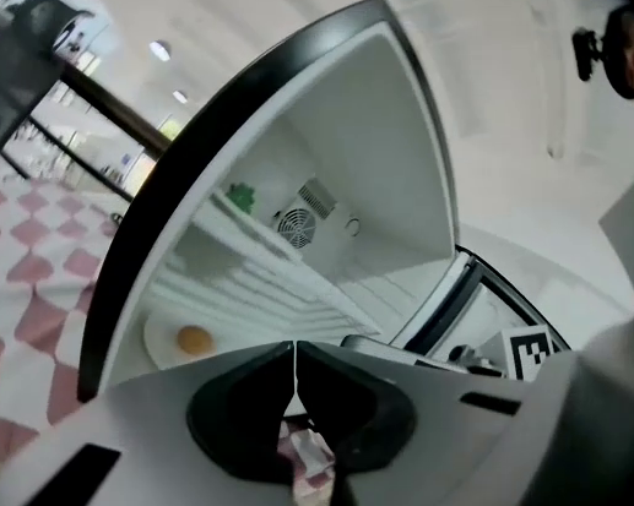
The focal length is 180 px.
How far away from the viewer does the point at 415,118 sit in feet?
0.473

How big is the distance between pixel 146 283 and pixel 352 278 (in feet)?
1.285

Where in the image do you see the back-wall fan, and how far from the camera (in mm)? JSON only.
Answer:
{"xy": [297, 228], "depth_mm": 346}

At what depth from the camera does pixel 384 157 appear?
0.217 m

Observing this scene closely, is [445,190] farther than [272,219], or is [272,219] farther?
[272,219]

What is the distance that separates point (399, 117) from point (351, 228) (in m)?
0.287

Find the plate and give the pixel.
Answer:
[160,343]

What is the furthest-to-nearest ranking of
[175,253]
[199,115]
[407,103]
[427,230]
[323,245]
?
[323,245] > [427,230] > [175,253] > [407,103] > [199,115]

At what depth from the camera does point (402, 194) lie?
259 mm

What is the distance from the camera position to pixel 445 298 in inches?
11.60

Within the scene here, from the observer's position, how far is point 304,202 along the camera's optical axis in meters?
0.336

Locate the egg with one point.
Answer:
(194, 341)

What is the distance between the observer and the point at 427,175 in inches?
7.83

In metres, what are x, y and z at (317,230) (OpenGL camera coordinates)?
(0.000, 0.045, -0.379)

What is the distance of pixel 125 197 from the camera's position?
43.8 cm

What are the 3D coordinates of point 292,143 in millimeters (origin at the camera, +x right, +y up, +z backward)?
(-37, 180, -277)

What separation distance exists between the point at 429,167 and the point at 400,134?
0.165 ft

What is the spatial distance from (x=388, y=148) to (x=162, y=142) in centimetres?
60.8

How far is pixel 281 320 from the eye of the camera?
0.435 metres

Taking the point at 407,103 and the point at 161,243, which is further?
the point at 407,103
